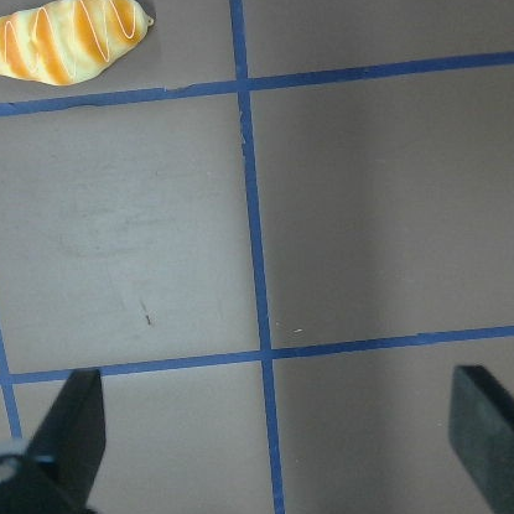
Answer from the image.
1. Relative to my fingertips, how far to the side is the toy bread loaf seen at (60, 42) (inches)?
left: 5.8 inches
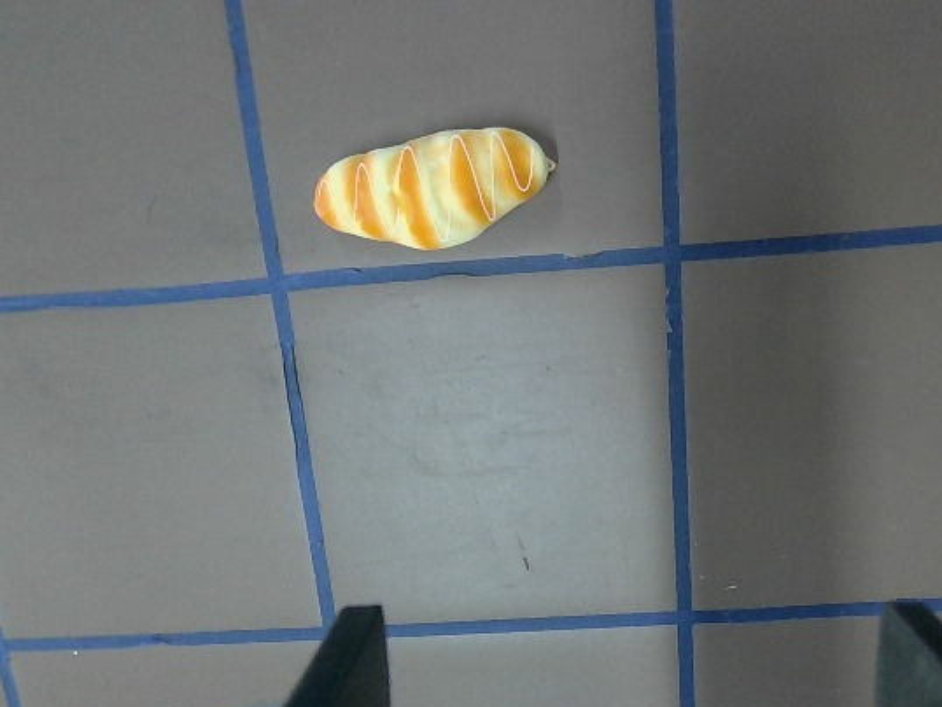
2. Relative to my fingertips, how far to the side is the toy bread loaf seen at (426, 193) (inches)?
left: 3.9 inches
